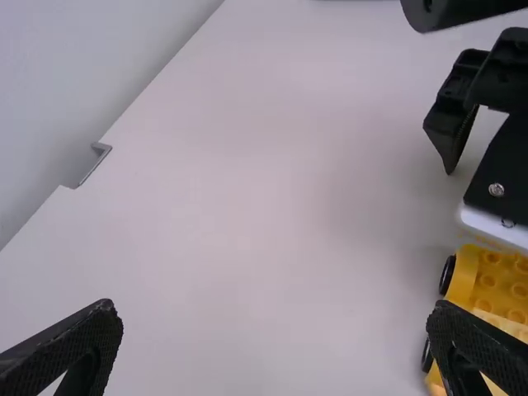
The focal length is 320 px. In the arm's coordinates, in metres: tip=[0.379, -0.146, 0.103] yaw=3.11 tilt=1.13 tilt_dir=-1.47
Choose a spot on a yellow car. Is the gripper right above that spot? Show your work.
Yellow car: pixel (487, 289)
Going straight down, the gripper lands at: (333, 384)
Gap right in the picture ~ 0.099 m
Gap up in the picture ~ 0.042 m
Picture right, in the arm's axes = (cos(yaw), sin(yaw)) = (cos(3.11), sin(3.11)) = (-1.000, 0.032)
Picture up, in the arm's axes = (-sin(yaw), cos(yaw)) = (-0.032, -1.000)
Move = gap right * picture right + gap up * picture up = 0.099 * (-1.000, 0.032) + 0.042 * (-0.032, -1.000) = (-0.100, -0.039) m
Goal = tip + move = (0.379, -0.146) + (-0.100, -0.039) = (0.279, -0.185) m
Distance to move = sqrt((-0.100)**2 + (-0.039)**2) = 0.107 m
Lined up (within 0.02 m)? 0.107 >= 0.02, so no
